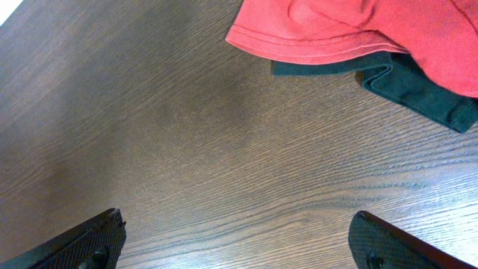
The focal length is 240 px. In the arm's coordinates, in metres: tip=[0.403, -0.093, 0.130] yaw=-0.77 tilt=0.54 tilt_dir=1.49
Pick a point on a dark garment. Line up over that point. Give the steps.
Dark garment: pixel (396, 79)
Spot straight below the gripper: (291, 168)
Offset right in the picture: about 0.082 m
Offset up in the picture: about 0.075 m
Picture right, in the arm's axes = (cos(yaw), sin(yaw)) = (cos(-0.77), sin(-0.77)) = (0.718, -0.696)
Picture up, in the arm's axes = (-sin(yaw), cos(yaw)) = (0.696, 0.718)
Move = offset right * picture right + offset up * picture up = 0.082 * (0.718, -0.696) + 0.075 * (0.696, 0.718) = (0.111, -0.003) m
Goal = tip + move = (0.403, -0.093) + (0.111, -0.003) = (0.514, -0.096) m
Length of the move = sqrt(0.111^2 + (-0.003)^2) = 0.111 m
Lined up before moving (within 0.02 m)? 0.111 >= 0.02, so no
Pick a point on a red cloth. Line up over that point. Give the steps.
Red cloth: pixel (308, 32)
Spot straight below the gripper: (291, 168)
Offset right in the picture: about 0.015 m
Offset up in the picture: about 0.120 m
Picture right, in the arm's axes = (cos(yaw), sin(yaw)) = (cos(-0.77), sin(-0.77)) = (0.718, -0.696)
Picture up, in the arm's axes = (-sin(yaw), cos(yaw)) = (0.696, 0.718)
Move = offset right * picture right + offset up * picture up = 0.015 * (0.718, -0.696) + 0.120 * (0.696, 0.718) = (0.094, 0.076) m
Goal = tip + move = (0.403, -0.093) + (0.094, 0.076) = (0.497, -0.017) m
Length of the move = sqrt(0.094^2 + 0.076^2) = 0.121 m
Lined up before moving (within 0.02 m)? 0.121 >= 0.02, so no
